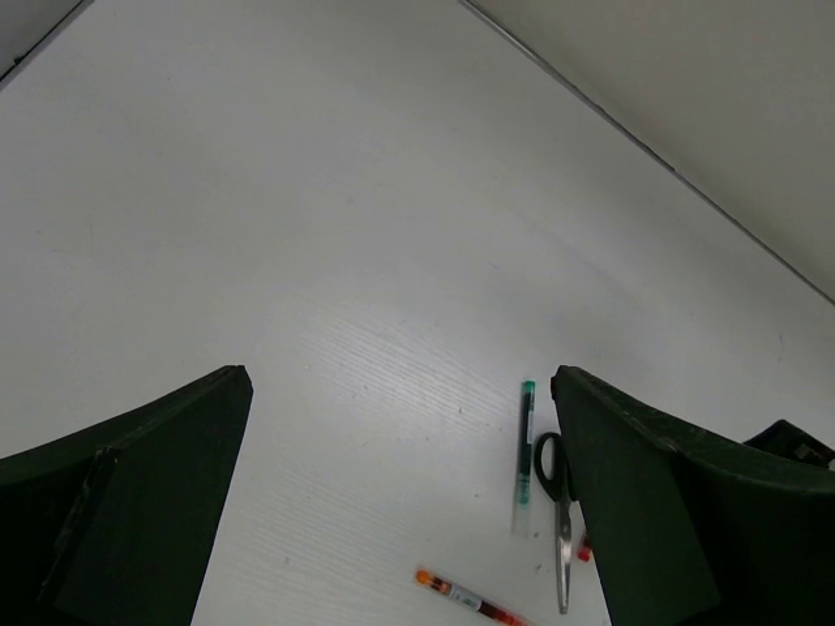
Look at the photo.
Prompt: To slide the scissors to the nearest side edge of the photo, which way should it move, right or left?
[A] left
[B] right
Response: B

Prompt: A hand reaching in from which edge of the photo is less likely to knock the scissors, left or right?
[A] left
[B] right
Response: A

